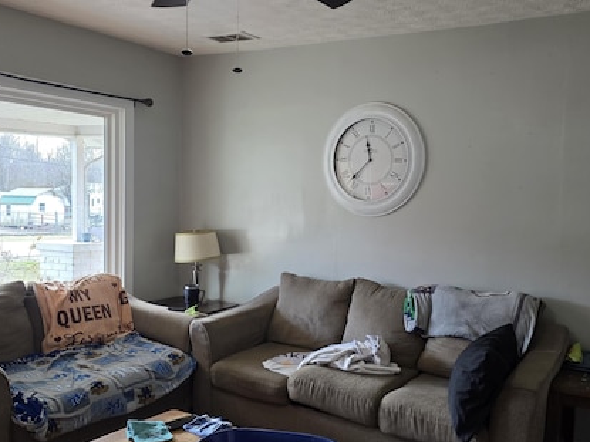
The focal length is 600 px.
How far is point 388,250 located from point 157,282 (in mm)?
1827

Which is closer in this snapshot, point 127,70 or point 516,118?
point 516,118

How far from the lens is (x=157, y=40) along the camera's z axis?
162 inches

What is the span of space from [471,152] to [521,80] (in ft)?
1.56

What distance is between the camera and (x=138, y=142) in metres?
4.35

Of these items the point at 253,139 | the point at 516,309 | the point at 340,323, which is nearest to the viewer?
the point at 516,309

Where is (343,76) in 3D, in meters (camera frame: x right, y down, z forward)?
(0.32, -0.94, 3.93)

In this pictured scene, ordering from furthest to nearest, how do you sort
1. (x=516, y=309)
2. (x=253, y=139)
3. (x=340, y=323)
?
(x=253, y=139)
(x=340, y=323)
(x=516, y=309)

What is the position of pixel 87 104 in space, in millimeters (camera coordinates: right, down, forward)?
(-1341, -752, 3976)

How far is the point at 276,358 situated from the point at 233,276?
3.79 feet

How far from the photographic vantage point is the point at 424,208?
364 centimetres

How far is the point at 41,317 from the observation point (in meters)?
3.39

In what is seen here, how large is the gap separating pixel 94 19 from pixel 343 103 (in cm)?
159

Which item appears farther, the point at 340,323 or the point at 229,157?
the point at 229,157

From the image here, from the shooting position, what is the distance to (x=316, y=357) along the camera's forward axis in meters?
3.21

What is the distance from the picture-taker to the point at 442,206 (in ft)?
11.7

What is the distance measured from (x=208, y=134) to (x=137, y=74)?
65 centimetres

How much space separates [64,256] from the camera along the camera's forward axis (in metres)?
4.09

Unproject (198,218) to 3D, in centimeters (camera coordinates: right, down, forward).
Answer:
(-74, -2, 464)

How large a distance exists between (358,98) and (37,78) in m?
1.94

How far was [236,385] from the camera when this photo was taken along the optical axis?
129 inches

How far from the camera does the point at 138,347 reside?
351 cm

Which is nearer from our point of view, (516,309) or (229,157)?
(516,309)
